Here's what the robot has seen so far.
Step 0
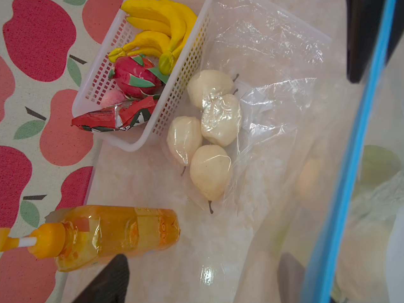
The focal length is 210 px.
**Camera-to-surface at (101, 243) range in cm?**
27.3 centimeters

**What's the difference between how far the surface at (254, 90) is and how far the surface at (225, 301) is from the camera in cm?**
6.2 centimeters

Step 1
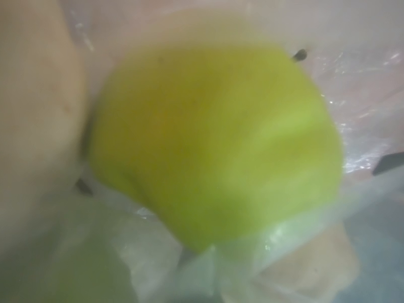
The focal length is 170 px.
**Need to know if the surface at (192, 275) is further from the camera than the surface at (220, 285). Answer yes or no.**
no

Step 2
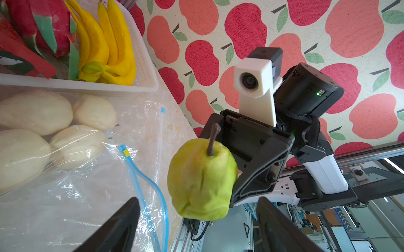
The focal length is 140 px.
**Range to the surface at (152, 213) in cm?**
37.9 centimeters

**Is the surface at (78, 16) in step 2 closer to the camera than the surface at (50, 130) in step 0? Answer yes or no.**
yes

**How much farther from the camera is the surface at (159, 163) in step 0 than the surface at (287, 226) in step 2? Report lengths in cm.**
41.4 centimeters

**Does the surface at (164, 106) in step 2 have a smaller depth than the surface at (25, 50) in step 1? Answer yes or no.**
no

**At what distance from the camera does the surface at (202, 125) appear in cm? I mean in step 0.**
38.3 centimeters

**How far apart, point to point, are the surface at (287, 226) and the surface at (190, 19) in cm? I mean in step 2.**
69.5 centimeters

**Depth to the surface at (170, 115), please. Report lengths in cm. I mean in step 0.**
43.9 centimeters

